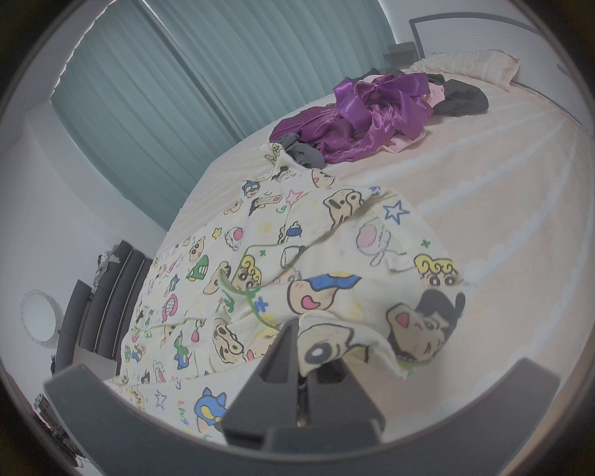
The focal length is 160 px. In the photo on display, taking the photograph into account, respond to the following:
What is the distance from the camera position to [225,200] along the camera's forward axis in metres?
0.383

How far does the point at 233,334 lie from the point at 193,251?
23.0 centimetres

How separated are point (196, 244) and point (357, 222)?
301 millimetres

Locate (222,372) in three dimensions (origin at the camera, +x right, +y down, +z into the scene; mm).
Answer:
(-65, 116, 105)

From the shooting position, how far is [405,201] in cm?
13.2

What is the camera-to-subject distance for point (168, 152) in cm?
121.7

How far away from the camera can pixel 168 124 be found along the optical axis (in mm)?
1031

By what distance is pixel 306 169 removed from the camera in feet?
0.735

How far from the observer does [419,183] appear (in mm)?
151

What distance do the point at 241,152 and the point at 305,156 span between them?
614 mm

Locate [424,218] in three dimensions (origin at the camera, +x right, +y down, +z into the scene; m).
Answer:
(0.120, -0.019, 0.127)

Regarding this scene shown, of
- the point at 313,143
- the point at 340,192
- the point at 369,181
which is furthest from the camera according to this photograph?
the point at 313,143

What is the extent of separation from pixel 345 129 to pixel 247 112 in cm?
136.8

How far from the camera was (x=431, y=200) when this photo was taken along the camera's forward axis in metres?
0.133

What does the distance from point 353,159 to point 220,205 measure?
32.5cm

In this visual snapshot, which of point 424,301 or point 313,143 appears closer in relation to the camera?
point 424,301

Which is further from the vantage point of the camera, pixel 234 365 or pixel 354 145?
pixel 354 145

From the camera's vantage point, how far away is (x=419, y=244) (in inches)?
4.40

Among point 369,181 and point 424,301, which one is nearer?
point 424,301

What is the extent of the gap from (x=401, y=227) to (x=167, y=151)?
1.959 meters

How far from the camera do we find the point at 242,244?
21.2 cm

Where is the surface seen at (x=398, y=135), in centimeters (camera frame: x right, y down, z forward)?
(15.4, -15.5, 19.2)

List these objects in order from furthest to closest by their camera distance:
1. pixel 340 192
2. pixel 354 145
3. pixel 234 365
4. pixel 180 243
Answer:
pixel 180 243
pixel 354 145
pixel 340 192
pixel 234 365
